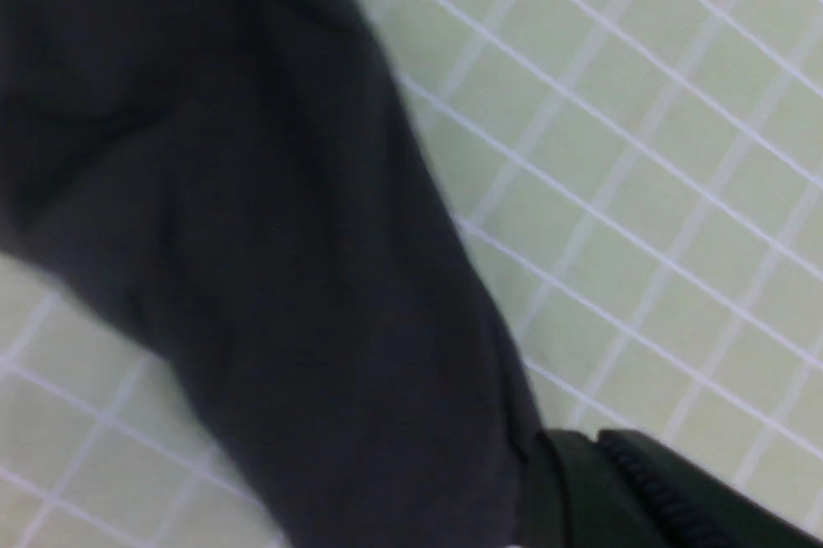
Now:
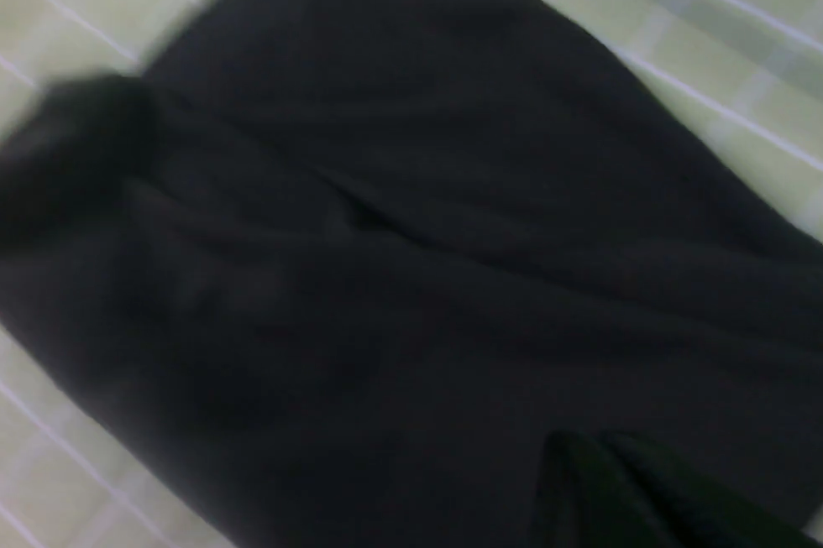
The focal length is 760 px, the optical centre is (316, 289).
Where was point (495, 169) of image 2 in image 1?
out of view
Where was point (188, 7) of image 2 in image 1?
out of view
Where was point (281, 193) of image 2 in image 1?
out of view
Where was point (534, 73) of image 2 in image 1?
out of view
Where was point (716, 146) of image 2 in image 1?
out of view
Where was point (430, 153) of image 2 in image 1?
out of view
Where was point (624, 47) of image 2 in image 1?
out of view
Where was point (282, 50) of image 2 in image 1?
out of view
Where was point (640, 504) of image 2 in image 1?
on the gripper
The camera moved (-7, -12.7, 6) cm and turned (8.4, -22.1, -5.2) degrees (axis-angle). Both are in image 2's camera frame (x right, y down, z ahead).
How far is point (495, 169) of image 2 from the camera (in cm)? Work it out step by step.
Same point in image 1: out of view, so can't triangulate
Depth ≈ 29.8 cm
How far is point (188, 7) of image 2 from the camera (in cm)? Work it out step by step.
Same point in image 1: out of view, so can't triangulate
Depth ≈ 35.0 cm
